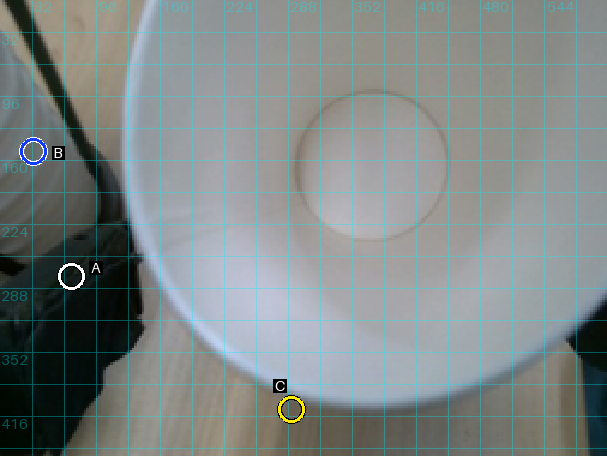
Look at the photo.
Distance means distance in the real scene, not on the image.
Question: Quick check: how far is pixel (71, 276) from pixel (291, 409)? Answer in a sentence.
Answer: The vector from pixel (71, 276) to pixel (291, 409) has a length of 15.6 cm.

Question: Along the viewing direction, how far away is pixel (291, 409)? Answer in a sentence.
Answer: In camera coordinates, pixel (291, 409) has a depth of 19.7 cm.

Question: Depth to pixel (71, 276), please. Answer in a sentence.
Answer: The photo places pixel (71, 276) at a depth of 6.6 cm.

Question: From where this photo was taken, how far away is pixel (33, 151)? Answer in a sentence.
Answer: The estimated depth of pixel (33, 151) from the camera is 15.4 cm.

